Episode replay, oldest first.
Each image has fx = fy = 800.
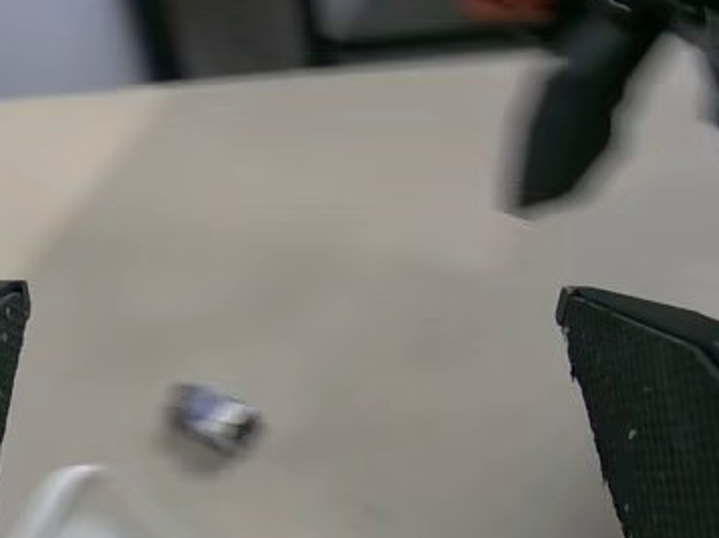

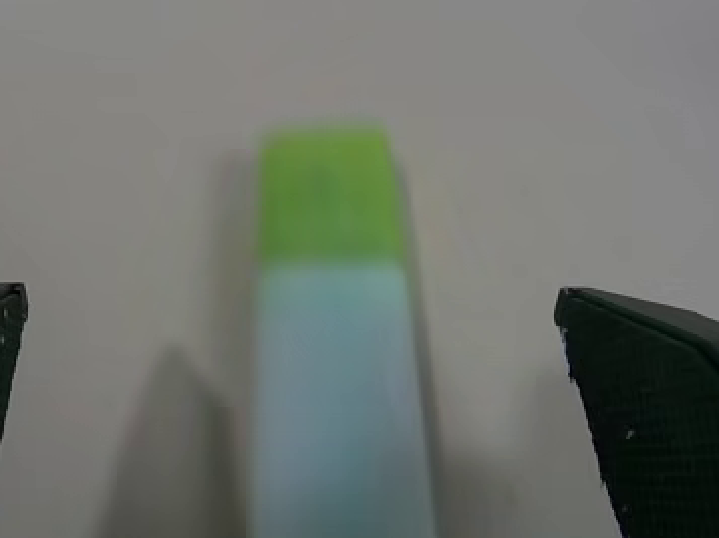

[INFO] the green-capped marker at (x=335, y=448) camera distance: 124 mm.
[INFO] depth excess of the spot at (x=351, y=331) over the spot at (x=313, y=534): 21 mm.
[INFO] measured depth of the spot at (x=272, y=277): 144 mm.
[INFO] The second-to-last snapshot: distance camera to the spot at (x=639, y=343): 90 mm.
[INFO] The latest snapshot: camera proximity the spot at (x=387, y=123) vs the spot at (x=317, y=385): The spot at (x=317, y=385).
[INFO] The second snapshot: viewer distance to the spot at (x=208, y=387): 132 mm.
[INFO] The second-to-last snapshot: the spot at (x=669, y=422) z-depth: 83 mm.
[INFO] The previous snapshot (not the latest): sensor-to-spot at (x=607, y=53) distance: 221 mm.
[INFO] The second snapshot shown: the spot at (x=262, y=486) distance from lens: 120 mm.
